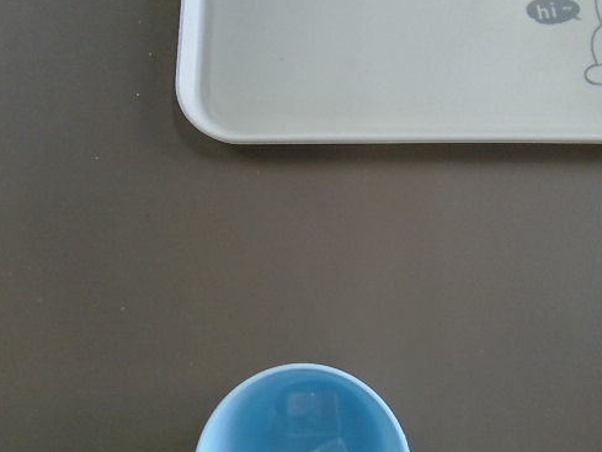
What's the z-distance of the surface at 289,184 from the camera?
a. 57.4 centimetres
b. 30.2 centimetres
b.

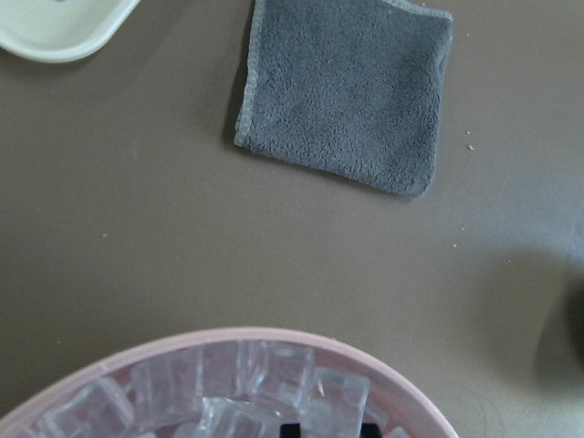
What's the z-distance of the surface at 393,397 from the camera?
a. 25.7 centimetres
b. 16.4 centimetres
b.

